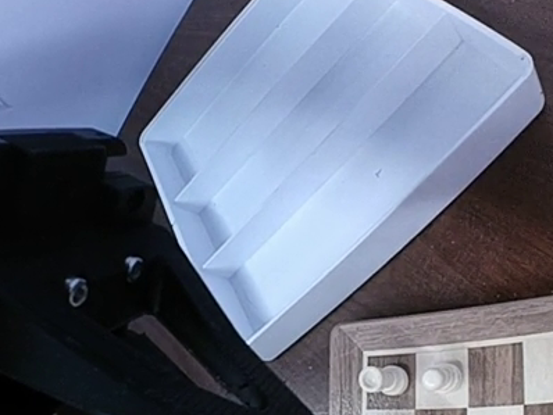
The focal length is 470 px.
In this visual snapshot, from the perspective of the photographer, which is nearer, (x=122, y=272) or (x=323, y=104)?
(x=122, y=272)

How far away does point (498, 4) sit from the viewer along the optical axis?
29.9 centimetres

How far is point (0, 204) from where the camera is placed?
0.316 ft

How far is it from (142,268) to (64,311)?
32 millimetres

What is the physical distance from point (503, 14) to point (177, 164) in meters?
0.333

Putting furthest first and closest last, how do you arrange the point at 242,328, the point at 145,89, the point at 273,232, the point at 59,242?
the point at 145,89 → the point at 273,232 → the point at 242,328 → the point at 59,242

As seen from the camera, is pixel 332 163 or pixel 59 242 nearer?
pixel 59 242

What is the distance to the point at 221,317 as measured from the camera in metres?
0.116

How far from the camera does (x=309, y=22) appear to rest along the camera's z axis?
418 millimetres

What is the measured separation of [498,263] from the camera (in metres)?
0.251

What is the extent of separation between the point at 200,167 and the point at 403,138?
0.696ft

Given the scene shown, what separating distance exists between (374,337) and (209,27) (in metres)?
0.427

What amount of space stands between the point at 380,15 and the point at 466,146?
0.165m

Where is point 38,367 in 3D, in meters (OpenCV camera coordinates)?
(-0.048, 0.032, 0.083)

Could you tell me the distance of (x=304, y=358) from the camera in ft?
1.022

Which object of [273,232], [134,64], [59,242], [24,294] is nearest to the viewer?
[24,294]

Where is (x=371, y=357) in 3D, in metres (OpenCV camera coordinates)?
(0.055, 0.084, 0.256)

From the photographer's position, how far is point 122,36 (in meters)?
0.608

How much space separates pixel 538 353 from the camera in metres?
0.198

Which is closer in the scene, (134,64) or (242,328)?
(242,328)

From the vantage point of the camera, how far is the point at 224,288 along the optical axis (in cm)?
35.8

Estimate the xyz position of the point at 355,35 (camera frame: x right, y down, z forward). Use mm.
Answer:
(66, -141, 368)

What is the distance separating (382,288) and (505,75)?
6.36 inches
